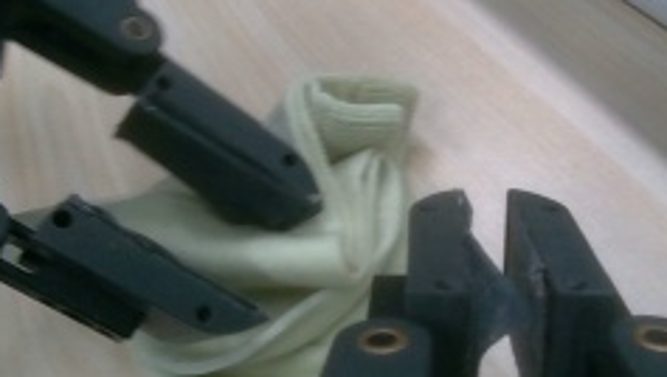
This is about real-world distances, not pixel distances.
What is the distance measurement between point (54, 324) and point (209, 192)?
77 mm

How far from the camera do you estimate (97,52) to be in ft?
0.412

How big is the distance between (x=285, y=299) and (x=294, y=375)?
1.6 centimetres

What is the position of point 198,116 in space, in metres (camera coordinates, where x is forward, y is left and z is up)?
(0.129, 0.026, 0.014)

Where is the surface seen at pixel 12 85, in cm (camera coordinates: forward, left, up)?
(25.6, 12.1, 3.9)

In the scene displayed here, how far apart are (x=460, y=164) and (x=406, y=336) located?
10.8 centimetres

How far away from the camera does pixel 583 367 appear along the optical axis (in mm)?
65

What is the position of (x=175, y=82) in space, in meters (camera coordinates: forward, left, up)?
(0.129, 0.031, 0.021)

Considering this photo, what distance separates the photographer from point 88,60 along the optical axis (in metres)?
0.128

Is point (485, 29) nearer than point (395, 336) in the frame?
No

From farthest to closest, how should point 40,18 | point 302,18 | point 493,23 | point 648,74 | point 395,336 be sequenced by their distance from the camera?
point 302,18 → point 493,23 → point 648,74 → point 40,18 → point 395,336

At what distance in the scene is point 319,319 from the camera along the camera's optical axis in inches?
5.07

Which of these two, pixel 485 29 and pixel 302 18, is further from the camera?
pixel 302 18

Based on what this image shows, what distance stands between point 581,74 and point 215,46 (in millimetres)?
130

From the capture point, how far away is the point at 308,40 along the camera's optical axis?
215 millimetres

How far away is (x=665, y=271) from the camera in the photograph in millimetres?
129

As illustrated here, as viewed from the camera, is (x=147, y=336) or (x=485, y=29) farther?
(x=485, y=29)

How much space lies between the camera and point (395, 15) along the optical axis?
207 mm

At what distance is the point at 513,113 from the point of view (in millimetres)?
167

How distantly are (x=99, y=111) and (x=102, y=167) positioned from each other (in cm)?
2.8

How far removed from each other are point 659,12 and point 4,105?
0.232 metres

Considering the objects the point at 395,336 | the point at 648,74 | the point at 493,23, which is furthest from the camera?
the point at 493,23

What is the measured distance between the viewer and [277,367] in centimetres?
13.3
